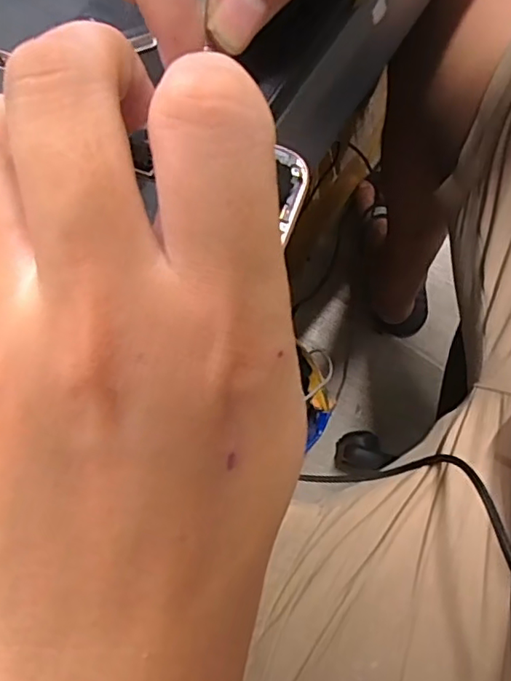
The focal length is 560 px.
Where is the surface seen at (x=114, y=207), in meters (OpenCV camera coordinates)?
(-0.026, -0.025, 0.103)

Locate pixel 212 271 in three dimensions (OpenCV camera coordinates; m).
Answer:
(-0.008, -0.013, 0.103)

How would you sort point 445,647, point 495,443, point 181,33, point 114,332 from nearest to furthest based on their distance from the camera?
1. point 114,332
2. point 181,33
3. point 445,647
4. point 495,443

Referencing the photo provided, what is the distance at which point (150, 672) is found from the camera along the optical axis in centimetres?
12.0

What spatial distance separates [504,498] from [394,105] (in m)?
0.379

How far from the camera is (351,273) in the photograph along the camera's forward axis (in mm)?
922

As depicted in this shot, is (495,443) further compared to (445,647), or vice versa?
(495,443)

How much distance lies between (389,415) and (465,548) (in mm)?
502

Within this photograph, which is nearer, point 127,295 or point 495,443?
point 127,295

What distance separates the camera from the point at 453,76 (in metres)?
0.470

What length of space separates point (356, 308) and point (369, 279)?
0.054 metres

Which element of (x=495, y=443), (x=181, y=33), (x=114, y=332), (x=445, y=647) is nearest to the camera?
(x=114, y=332)

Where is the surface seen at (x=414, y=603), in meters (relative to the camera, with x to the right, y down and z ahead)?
(0.100, 0.164, 0.368)

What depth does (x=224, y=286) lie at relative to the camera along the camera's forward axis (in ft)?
0.343

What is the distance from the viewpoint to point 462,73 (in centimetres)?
46.1

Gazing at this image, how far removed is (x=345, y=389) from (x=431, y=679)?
0.567 meters

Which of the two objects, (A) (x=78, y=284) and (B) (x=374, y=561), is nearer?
(A) (x=78, y=284)

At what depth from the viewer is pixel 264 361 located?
4.40 inches

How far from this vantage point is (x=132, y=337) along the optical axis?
0.104 m

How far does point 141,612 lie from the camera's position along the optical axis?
11.9 cm

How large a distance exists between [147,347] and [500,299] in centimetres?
40.6

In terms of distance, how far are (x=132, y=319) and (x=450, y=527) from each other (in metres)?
0.355

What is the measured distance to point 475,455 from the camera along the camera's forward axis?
419 mm
